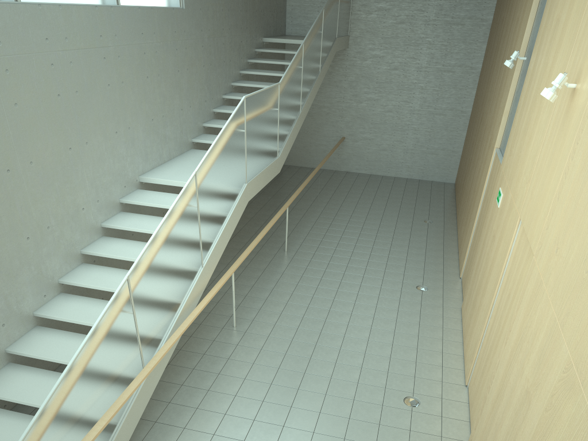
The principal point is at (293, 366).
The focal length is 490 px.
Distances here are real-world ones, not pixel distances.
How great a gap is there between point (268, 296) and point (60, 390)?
170 inches

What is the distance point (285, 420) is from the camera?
5175 mm

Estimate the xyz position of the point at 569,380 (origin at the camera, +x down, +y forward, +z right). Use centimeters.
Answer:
(8, 265, 149)

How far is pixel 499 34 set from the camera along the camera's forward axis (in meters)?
8.86

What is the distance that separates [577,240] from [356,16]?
11.2 m

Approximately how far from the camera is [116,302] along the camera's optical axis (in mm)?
3912

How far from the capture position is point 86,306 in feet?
17.5

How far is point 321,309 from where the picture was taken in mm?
7113

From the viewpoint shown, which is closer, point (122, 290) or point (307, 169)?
point (122, 290)

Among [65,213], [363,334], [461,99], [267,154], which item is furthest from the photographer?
[461,99]

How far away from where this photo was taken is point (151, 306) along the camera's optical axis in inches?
177

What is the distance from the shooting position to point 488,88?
9.09 metres

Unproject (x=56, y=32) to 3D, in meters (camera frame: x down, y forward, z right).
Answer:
(-3.30, 4.82, -2.35)

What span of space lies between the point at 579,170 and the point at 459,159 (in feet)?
34.3

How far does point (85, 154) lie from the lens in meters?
5.55

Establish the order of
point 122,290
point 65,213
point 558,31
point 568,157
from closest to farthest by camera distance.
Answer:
point 568,157 → point 122,290 → point 558,31 → point 65,213

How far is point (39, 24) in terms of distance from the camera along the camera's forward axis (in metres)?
4.60

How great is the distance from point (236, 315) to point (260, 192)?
5699 millimetres

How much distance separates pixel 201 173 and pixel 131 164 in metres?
2.02

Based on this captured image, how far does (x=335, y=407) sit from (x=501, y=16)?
339 inches

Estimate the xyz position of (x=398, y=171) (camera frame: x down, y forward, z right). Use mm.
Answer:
(-5177, 12980, 2788)

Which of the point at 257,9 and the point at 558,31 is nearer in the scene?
the point at 558,31

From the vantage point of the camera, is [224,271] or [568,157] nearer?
[568,157]
